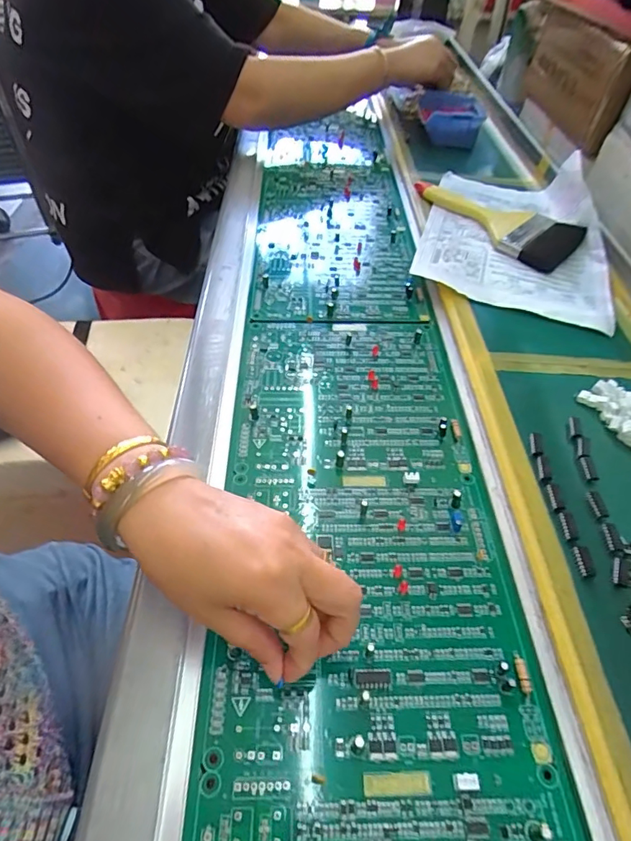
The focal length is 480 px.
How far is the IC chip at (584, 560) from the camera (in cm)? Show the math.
Edge pixels: (577, 545), (588, 578)
Real span across the view ≈ 2.2 cm
Span in pixels = √((588 − 577)² + (578 − 545)²) = 35 px
Depth = focal length × real span / span in pixels = 480 × 2.2 / 35 = 30.2 cm
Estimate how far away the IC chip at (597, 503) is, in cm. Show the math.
Edge pixels: (589, 490), (603, 519)
Real span across the view ≈ 2.2 cm
Span in pixels = √((603 − 589)² + (519 − 490)²) = 32 px
Depth = focal length × real span / span in pixels = 480 × 2.2 / 32 = 33.0 cm
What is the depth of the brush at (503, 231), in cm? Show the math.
Edge pixels: (414, 186), (585, 238)
Real span across the view ≈ 21.6 cm
Span in pixels = √((585 − 414)² + (238 − 186)²) = 179 px
Depth = focal length × real span / span in pixels = 480 × 21.6 / 179 = 57.9 cm
